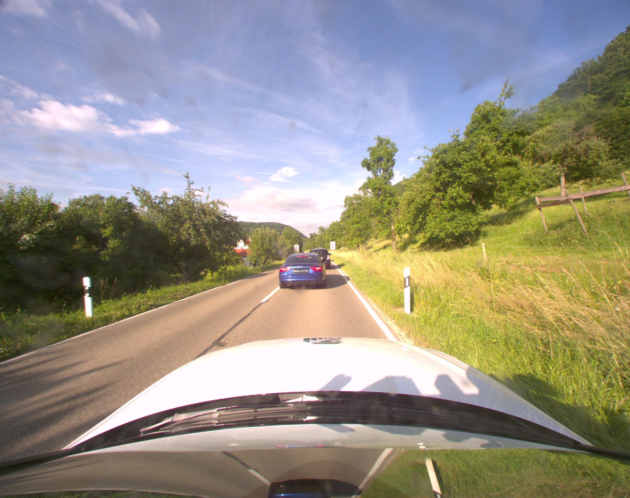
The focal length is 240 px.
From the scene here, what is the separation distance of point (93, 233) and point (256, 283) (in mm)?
6217

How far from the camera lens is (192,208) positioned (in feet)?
53.5

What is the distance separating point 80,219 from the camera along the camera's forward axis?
27.6ft

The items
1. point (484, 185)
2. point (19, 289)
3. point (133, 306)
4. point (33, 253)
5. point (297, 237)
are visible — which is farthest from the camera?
point (297, 237)

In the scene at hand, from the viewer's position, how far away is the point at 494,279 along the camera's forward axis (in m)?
5.89

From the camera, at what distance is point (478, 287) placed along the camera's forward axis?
5.64m

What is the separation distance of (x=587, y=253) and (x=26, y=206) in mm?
16773

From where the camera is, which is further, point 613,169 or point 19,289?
point 613,169

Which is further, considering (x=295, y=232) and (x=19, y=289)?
(x=295, y=232)

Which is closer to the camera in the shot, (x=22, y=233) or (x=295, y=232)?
(x=22, y=233)

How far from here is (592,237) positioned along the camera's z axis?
7.34 metres

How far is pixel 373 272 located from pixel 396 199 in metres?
8.99

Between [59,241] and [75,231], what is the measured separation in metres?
0.60

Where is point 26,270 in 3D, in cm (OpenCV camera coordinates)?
(-965, 74, 776)

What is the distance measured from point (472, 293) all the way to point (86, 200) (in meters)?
12.7

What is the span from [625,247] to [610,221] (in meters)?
2.51

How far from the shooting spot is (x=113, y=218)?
881cm

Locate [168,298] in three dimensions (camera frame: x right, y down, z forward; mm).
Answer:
(-5015, 1674, 7851)

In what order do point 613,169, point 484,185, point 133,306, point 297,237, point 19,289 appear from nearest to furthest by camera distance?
point 133,306 → point 19,289 → point 484,185 → point 613,169 → point 297,237

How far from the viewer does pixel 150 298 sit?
7482mm

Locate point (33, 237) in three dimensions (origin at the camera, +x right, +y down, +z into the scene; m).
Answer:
(-8.22, -0.30, 6.77)

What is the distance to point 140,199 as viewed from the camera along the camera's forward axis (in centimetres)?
1354

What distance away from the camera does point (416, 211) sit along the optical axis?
1465 cm
